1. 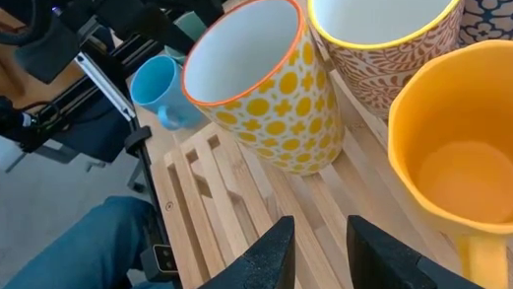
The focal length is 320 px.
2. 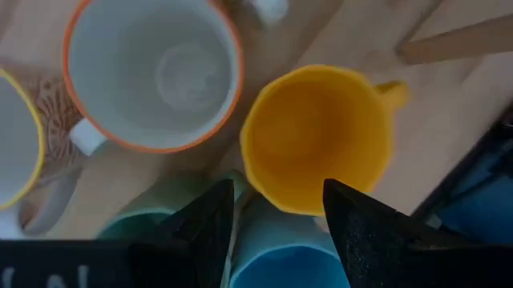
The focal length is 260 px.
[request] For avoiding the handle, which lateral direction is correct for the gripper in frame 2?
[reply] right
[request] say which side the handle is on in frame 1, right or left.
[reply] right
